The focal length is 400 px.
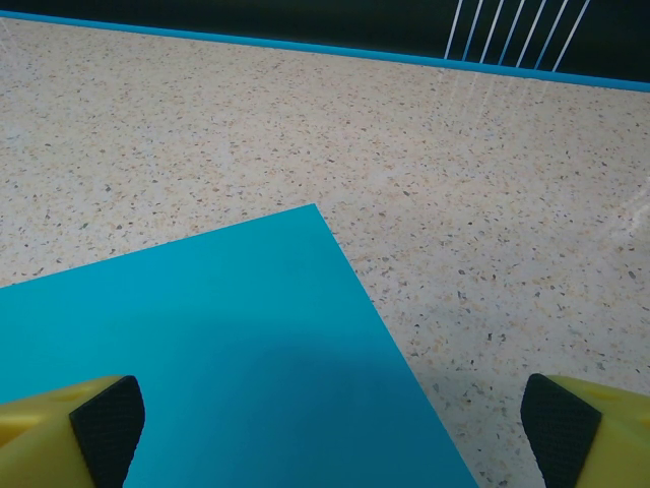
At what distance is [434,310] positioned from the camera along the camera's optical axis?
20.3 centimetres

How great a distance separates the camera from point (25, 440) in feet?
0.204

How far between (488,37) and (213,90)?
0.268 meters

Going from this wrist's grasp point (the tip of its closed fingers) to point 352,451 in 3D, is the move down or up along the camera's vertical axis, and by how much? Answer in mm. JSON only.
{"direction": "down", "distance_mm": 48}

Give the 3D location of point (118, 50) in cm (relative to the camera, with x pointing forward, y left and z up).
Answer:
(36.9, 19.5, 18.5)

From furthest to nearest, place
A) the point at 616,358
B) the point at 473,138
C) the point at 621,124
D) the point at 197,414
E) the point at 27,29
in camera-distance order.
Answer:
the point at 27,29 → the point at 621,124 → the point at 473,138 → the point at 616,358 → the point at 197,414

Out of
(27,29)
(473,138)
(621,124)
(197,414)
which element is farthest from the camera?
(27,29)

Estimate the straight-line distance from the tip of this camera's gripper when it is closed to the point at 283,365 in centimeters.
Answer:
9.3

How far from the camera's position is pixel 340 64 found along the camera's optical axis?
14.53 inches

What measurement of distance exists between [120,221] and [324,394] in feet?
0.514

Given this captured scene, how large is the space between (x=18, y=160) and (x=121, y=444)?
10.29 inches

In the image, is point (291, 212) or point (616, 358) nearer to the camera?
point (616, 358)

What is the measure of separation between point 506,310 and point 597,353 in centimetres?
4.5

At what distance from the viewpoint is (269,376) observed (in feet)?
0.584

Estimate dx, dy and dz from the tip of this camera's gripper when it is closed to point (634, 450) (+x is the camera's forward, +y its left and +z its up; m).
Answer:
(-0.032, -0.046, 0.003)

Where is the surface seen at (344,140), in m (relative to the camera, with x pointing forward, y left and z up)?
(0.293, -0.014, 0.079)

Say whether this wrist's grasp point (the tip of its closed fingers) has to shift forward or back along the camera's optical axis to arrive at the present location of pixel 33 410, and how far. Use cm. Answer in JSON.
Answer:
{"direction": "back", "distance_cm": 2.1}

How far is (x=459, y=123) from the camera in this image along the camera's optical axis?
0.315 meters

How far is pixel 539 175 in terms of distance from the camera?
27.8cm

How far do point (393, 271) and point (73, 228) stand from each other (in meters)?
0.185

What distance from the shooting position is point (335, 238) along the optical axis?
0.232m

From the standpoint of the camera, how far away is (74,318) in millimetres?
192

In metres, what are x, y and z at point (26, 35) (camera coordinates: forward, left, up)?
(0.380, 0.289, 0.205)

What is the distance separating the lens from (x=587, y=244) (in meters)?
0.238

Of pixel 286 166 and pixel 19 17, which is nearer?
pixel 286 166

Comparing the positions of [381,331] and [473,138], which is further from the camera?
[473,138]

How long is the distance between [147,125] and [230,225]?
0.124 metres
